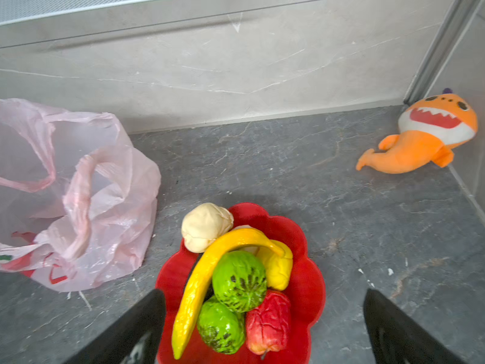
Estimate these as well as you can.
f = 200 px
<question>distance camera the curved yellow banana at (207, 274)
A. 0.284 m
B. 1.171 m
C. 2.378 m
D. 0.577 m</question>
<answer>A. 0.284 m</answer>
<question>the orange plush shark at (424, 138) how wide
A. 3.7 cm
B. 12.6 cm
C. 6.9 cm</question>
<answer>B. 12.6 cm</answer>
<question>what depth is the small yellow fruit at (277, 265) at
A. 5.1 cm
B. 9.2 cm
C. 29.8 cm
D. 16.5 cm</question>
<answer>C. 29.8 cm</answer>
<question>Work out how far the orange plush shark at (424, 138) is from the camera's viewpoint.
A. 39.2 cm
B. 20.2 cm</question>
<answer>A. 39.2 cm</answer>
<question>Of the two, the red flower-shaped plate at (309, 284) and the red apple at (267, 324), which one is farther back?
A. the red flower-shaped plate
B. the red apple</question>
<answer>A. the red flower-shaped plate</answer>
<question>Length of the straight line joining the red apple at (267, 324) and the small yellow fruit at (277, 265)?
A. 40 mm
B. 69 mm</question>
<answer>B. 69 mm</answer>
